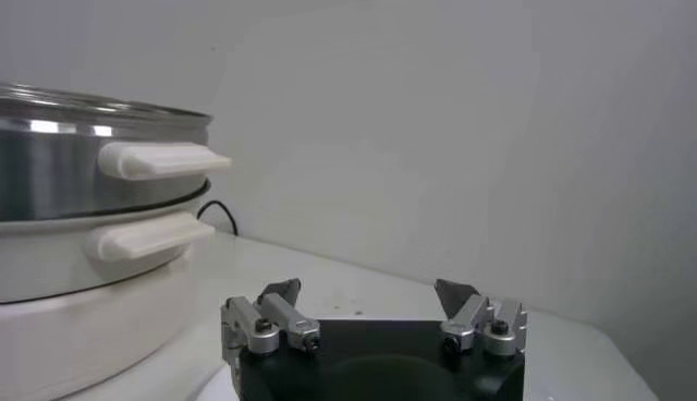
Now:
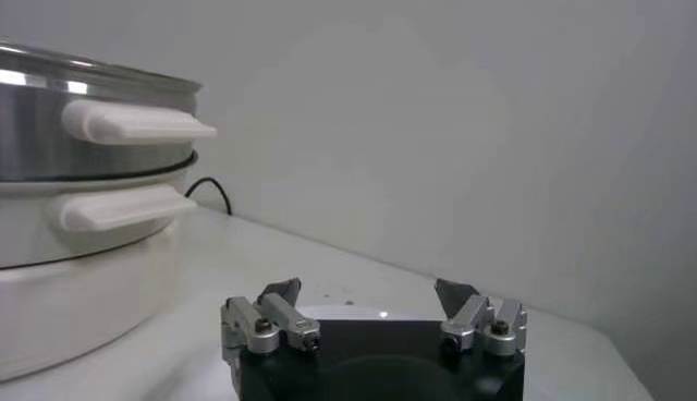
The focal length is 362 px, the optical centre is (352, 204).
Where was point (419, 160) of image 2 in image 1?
[418, 174]
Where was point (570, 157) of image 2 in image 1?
[560, 164]
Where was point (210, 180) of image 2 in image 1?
[217, 203]
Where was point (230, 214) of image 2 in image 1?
[236, 234]
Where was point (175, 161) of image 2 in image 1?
[192, 190]
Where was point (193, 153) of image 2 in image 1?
[206, 181]
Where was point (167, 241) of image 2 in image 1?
[185, 264]
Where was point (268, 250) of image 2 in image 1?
[277, 267]
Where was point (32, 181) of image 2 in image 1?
[73, 217]
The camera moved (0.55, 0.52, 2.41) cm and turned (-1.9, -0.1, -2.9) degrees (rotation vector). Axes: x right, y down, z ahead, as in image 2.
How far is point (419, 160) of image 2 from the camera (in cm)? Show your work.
Match in image 1: (418, 174)
Lens distortion: small
Without the rotation = (418, 174) rotated by (1.9, 0.1, 2.9) degrees = (421, 165)
Disparity in y = 165 - 160 = 5 px, too small to triangulate
Depth by eye: about 52.6 cm
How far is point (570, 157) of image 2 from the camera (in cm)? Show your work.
Match in image 1: (560, 164)
Lens distortion: small
Without the rotation = (560, 164) rotated by (1.9, 0.1, 2.9) degrees = (564, 162)
Disparity in x = 564 - 570 = -6 px, too small to triangulate
Depth by eye: about 46.3 cm
